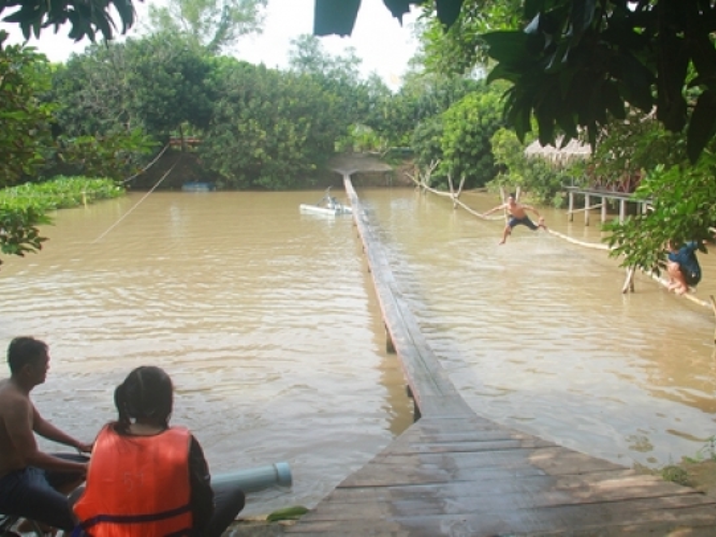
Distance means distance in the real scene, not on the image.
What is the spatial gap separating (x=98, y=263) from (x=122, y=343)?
555 centimetres

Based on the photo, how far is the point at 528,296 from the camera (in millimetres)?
10284

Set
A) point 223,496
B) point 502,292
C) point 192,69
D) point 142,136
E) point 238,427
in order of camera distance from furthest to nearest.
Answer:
point 192,69, point 502,292, point 238,427, point 142,136, point 223,496

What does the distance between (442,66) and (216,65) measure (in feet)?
82.7

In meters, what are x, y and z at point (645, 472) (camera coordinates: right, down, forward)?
(1.43, 1.02, 3.62)

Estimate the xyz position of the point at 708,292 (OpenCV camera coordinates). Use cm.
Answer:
(493, 34, 1025)

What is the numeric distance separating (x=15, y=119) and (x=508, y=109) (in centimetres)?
248

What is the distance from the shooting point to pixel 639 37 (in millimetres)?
1728

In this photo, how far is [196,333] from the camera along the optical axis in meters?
8.55

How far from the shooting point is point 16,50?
3.74 meters

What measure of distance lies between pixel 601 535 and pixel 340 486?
1.17 metres

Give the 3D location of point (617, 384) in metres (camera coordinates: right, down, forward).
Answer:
(2.38, 1.06, 6.68)

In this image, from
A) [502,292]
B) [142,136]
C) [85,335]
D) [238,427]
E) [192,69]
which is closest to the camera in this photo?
[142,136]

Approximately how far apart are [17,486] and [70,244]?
13385 millimetres

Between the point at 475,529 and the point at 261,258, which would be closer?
the point at 475,529

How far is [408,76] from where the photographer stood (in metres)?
50.4

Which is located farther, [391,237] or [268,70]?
[268,70]

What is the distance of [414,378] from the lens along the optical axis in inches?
201

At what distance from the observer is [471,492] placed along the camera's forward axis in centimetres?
336

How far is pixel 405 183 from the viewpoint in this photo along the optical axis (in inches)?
1303

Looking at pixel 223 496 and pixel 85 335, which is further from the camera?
pixel 85 335

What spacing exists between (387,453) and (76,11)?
260 centimetres

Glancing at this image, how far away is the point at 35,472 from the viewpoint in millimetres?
3061
